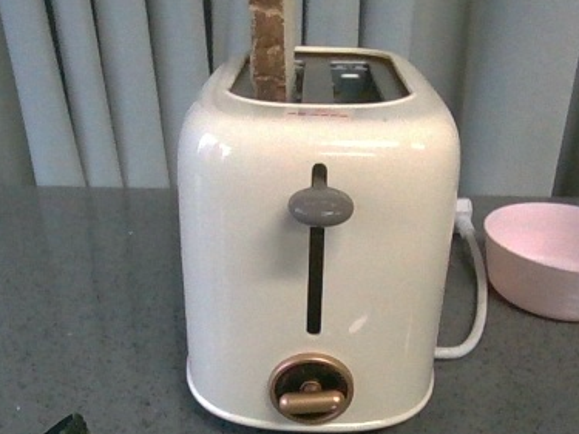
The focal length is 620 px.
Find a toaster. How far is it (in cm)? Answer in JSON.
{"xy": [317, 200], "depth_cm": 22.6}
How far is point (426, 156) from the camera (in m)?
0.245
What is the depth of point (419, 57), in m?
0.575
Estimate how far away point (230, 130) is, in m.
0.246
